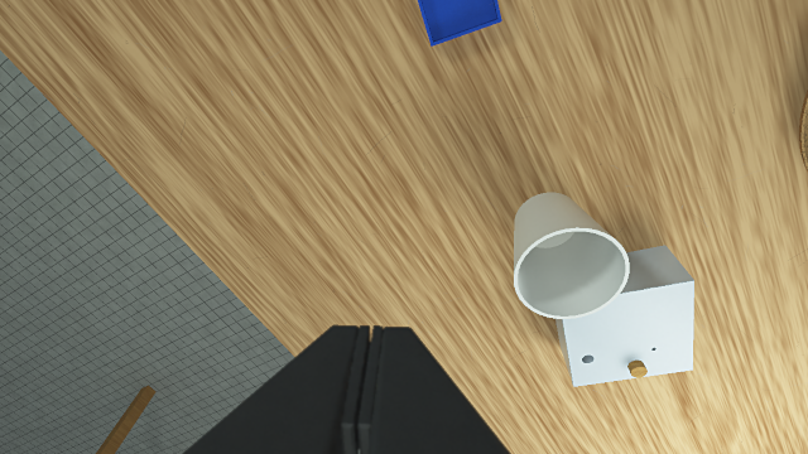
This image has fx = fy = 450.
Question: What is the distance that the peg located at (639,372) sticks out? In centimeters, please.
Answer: 1 cm

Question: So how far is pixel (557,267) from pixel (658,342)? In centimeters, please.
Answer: 12 cm

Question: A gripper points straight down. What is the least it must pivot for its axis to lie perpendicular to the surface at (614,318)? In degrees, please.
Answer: 0°

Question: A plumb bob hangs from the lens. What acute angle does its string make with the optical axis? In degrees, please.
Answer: 30°

